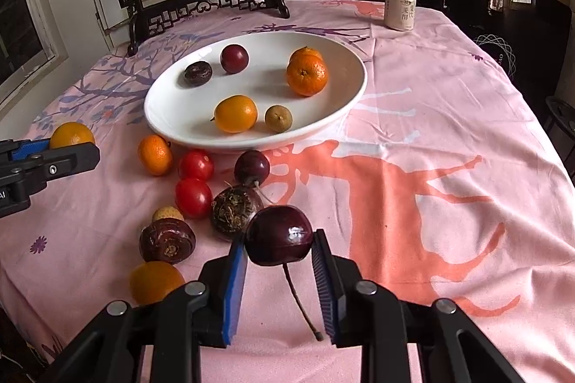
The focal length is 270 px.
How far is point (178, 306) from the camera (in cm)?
6.5
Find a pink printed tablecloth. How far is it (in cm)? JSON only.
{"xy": [438, 156], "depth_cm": 21.6}
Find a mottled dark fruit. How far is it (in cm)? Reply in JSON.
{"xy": [235, 210], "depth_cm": 17.8}
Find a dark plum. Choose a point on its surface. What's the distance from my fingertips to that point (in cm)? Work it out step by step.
Where the fingertips would meet: pixel (283, 243), depth ≈ 12.9 cm
Dark plum: pixel (251, 167), depth ≈ 20.1 cm
Forward = object depth − fingertip depth = 20.1 − 12.9 = 7.2 cm
Right of the fingertips ≈ -2.3 cm
Down from the fingertips ≈ -3.8 cm
Total distance = √(forward² + right² + down²) = √(7.2² + (-2.3)² + (-3.8)²) = 8.5 cm
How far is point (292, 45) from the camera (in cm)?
35.8
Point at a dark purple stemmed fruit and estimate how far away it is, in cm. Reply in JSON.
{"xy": [280, 242], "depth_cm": 10.4}
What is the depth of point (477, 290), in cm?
13.1
